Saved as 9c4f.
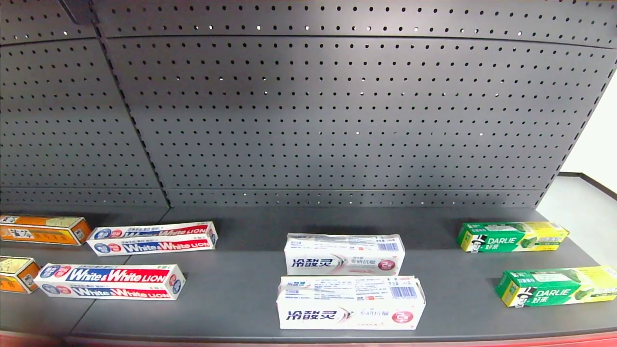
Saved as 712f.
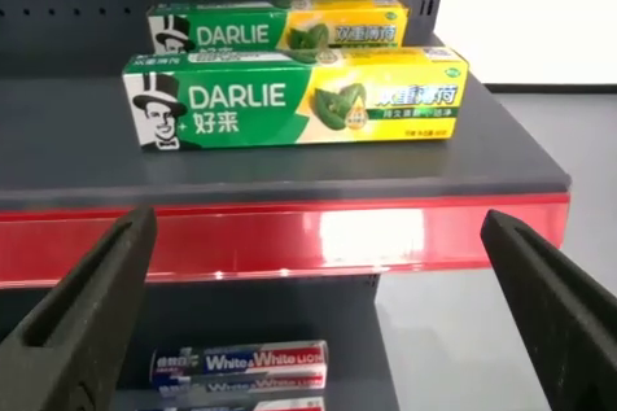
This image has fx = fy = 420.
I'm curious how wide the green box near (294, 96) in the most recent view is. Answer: around 4.7 centimeters
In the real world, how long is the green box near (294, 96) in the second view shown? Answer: around 18.9 centimeters
